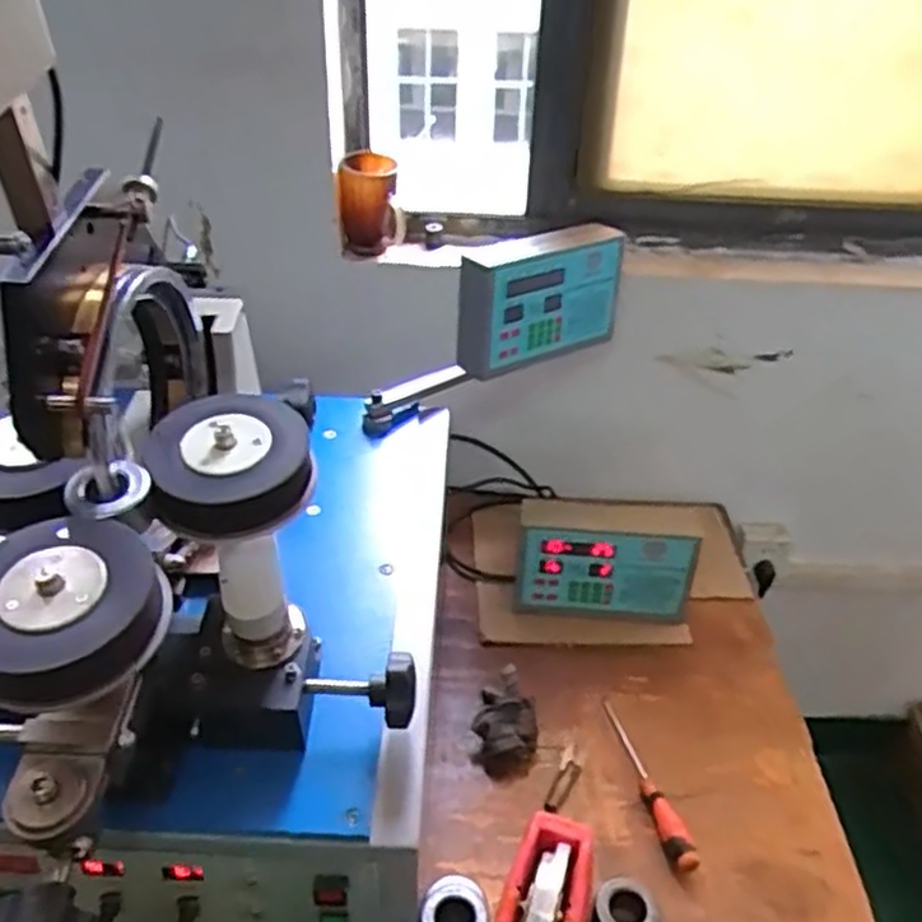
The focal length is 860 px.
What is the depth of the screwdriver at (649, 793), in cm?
94.2
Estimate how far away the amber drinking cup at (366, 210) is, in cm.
114.9
